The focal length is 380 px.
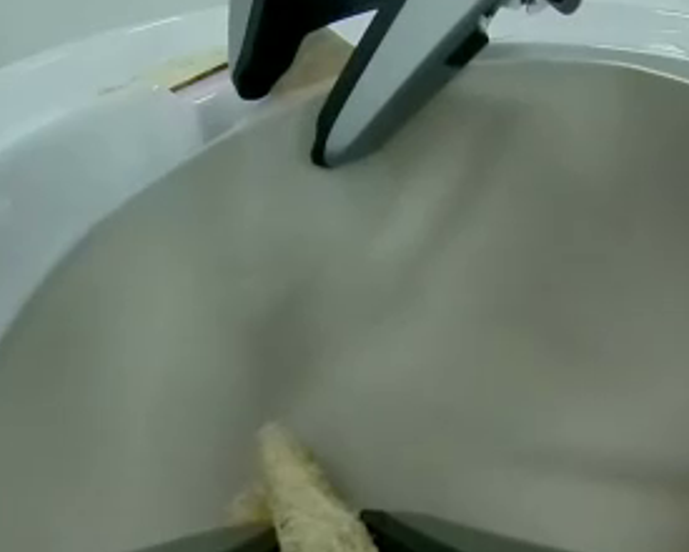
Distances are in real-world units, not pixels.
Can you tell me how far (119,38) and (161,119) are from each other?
14.8 centimetres

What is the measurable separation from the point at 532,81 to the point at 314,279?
5.25 inches

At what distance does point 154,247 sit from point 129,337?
35 millimetres

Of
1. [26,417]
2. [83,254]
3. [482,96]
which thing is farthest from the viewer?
[482,96]

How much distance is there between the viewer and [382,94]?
12.7 cm

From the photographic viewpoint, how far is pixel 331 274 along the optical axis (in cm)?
16.6

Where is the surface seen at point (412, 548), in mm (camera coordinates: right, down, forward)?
(16, 63, 74)

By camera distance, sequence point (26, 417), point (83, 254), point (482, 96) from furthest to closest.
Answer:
point (482, 96), point (83, 254), point (26, 417)

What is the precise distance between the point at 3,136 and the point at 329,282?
189mm

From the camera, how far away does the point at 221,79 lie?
0.815 feet

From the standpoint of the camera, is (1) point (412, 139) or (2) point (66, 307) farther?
(1) point (412, 139)

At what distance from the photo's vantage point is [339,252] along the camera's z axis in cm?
16.8

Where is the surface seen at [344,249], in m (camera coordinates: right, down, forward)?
(0.000, -0.012, 0.169)

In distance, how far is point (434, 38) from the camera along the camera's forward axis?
0.110 metres

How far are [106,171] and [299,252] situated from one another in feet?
0.277

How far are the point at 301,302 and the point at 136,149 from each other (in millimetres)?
96

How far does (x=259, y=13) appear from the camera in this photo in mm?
140

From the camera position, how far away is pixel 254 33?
146mm

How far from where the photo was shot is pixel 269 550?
76 millimetres

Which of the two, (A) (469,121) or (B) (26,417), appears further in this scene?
(A) (469,121)

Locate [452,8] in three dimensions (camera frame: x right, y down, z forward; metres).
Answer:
(0.032, -0.081, 0.103)

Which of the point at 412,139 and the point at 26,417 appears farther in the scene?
the point at 412,139

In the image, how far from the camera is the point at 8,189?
10.0cm
